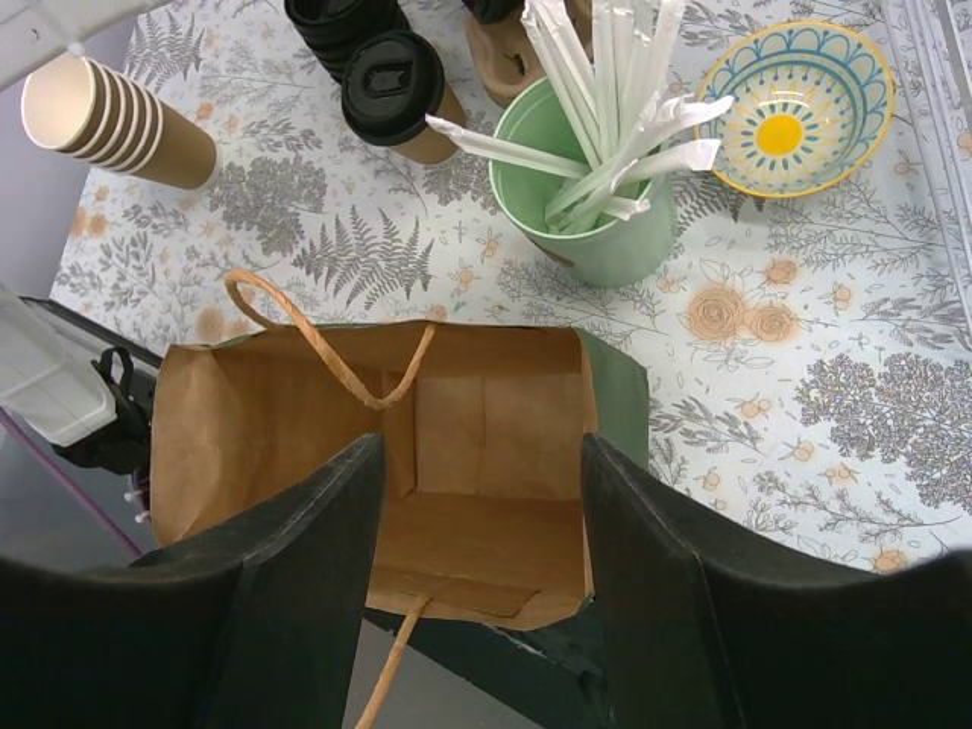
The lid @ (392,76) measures 8 centimetres across.
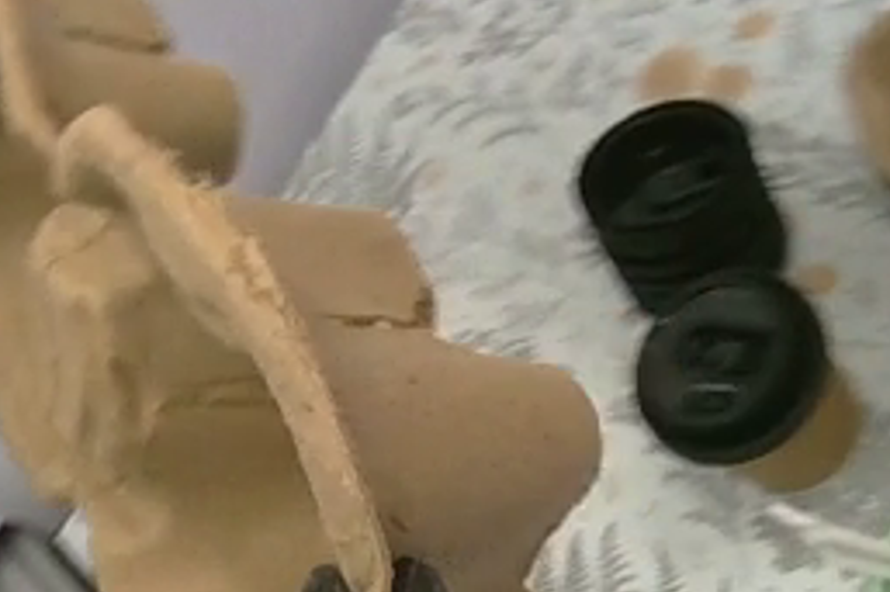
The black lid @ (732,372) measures 8 centimetres across.
